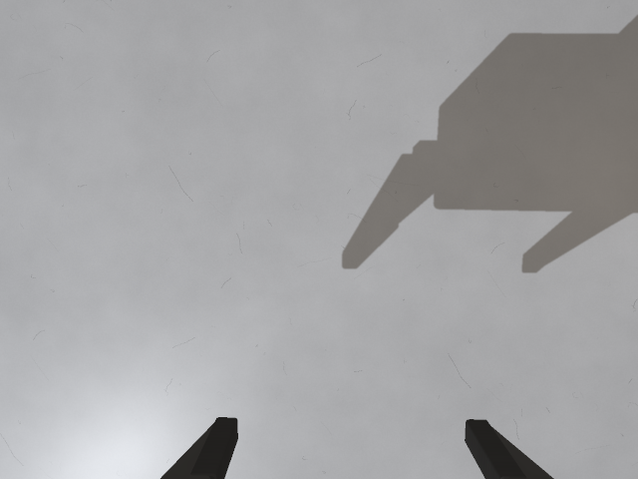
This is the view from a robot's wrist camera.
What planar nudge makes the fingers point straight at the surface at (515, 121)? (in centimetres) No need to be exact. Tell me briefly.
Answer:
Translate 9cm to the right and 12cm up.
To center the gripper on the surface at (316, 275), go left or right? Tell me briefly.
Answer:
I'd say left.
Which gripper-frame move puts the fingers right at the surface at (610, 174)? (in centimetres) No need to be exact. Tell me briefly.
Answer:
Travel 14cm to the right, 10cm up and 8cm forward.
5cm forward along the gripper axis — would that still leave it short of the surface at (316, 275)?
Answer:
Yes
